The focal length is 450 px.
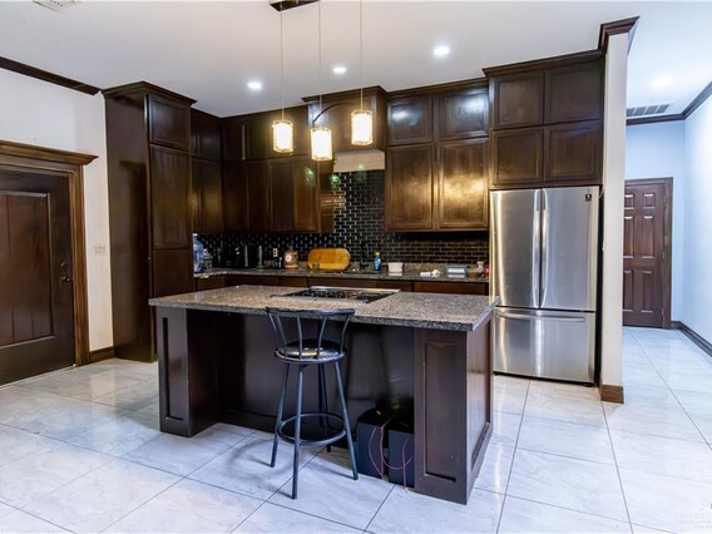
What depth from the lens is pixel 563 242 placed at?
3843mm

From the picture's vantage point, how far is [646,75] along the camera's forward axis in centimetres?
434

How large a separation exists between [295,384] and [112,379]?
2241 millimetres

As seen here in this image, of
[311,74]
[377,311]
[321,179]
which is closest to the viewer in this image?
[377,311]

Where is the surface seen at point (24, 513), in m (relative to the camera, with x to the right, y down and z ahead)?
(-1.54, 1.14, 2.06)

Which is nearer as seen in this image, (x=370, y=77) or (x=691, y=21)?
(x=691, y=21)

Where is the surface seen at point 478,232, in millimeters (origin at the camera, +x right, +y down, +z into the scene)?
(1268, -358, 4698)

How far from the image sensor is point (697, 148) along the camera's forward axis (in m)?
5.24

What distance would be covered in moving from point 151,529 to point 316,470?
2.74ft

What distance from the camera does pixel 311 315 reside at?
7.11 feet

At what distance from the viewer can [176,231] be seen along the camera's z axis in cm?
469

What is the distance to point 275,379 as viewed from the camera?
285cm

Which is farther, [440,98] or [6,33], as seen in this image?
[440,98]

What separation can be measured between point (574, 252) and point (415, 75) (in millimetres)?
2131

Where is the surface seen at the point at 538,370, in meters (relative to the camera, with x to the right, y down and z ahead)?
(1.61, 0.91, 4.01)

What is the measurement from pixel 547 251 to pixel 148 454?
3371 millimetres

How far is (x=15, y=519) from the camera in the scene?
2009mm

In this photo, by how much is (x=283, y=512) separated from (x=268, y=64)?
345cm

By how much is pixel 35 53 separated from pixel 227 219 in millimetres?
2534

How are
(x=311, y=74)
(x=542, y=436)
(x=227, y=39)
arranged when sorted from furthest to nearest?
(x=311, y=74) > (x=227, y=39) > (x=542, y=436)

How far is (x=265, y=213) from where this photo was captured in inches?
214

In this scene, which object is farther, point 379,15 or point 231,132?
point 231,132

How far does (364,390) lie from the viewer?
8.46 ft
